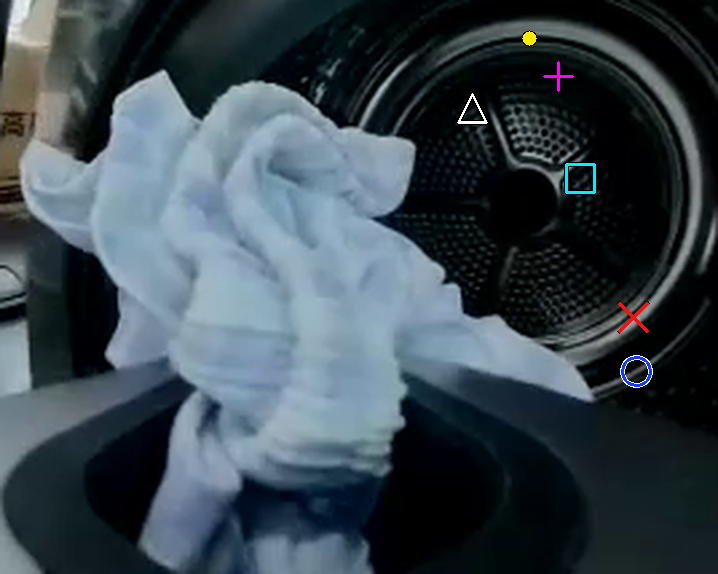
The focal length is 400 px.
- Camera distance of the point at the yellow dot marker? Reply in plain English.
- The camera sees the point at the yellow dot marker at a depth of 46.0 centimetres.
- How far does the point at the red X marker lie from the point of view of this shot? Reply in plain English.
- The camera sees the point at the red X marker at a depth of 55.0 centimetres.
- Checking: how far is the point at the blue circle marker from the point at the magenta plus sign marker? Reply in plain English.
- The point at the blue circle marker and the point at the magenta plus sign marker are 42.3 centimetres apart.
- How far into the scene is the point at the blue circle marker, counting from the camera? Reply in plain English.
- The distance from the camera to the point at the blue circle marker is 55.1 centimetres.
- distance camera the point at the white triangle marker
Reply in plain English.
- In camera coordinates, the point at the white triangle marker has a depth of 53.0 centimetres.
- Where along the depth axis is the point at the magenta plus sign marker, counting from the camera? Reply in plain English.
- The depth of the point at the magenta plus sign marker is 48.3 centimetres.
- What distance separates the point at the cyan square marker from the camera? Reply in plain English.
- The estimated depth of the point at the cyan square marker from the camera is 52.9 centimetres.
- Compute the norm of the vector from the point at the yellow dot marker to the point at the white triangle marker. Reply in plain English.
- distance from the point at the yellow dot marker to the point at the white triangle marker is roughly 12.4 centimetres
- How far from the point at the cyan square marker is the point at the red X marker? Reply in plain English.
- Measured in 3D, the distance from the point at the red X marker to the point at the cyan square marker is 21.1 centimetres.
